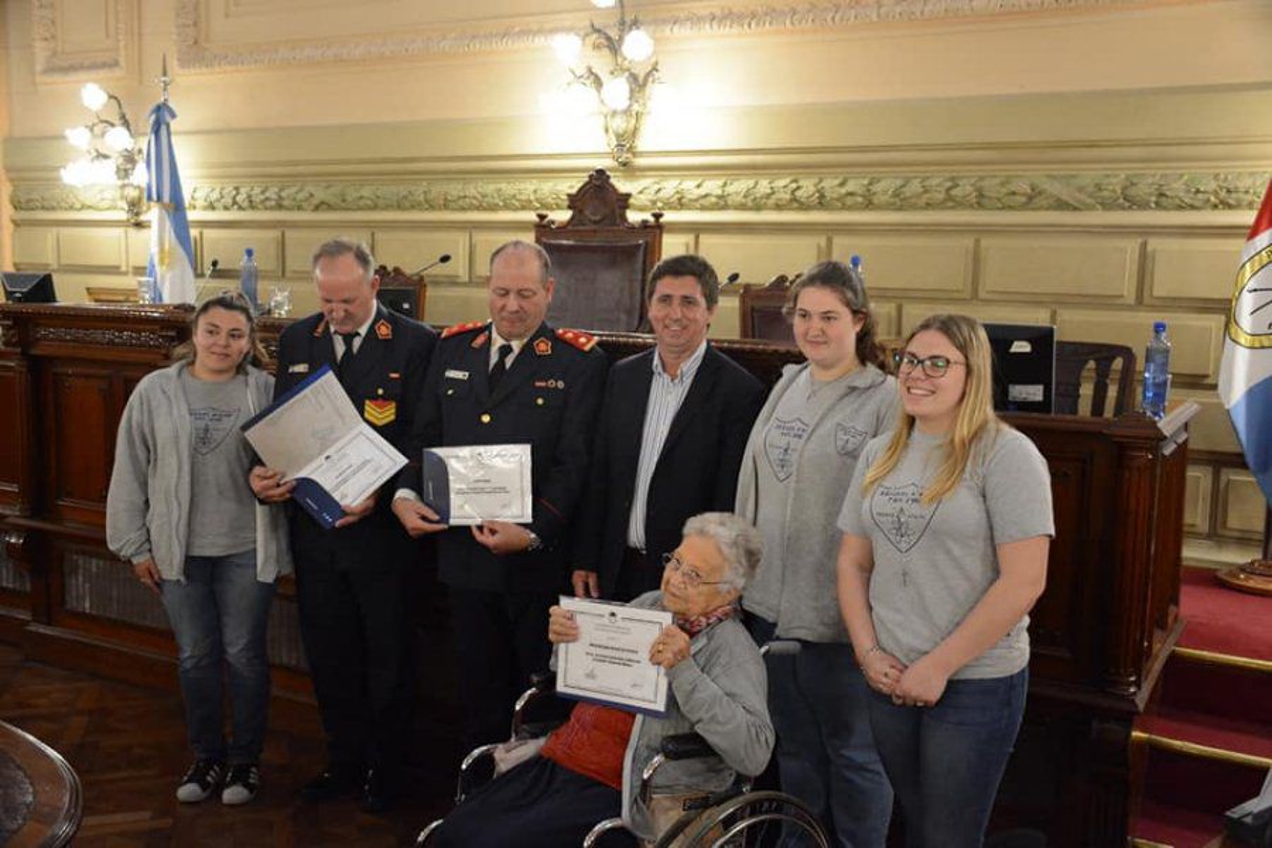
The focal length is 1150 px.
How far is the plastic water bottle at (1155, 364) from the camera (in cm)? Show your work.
Opposite edges: (1161, 321), (1152, 418)
Actual size ~ 30.0 cm
Size in the image = sqrt((1161 - 1152)**2 + (418 - 321)**2) = 97 px
Distance = focal length * actual size / size in the image = 1150 * 30.0 / 97 = 355.7 cm
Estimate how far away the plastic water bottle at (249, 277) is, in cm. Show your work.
Opposite edges: (249, 247), (251, 310)
Actual size ~ 33.1 cm
Size in the image = sqrt((251 - 249)**2 + (310 - 247)**2) = 63 px
Distance = focal length * actual size / size in the image = 1150 * 33.1 / 63 = 604.2 cm
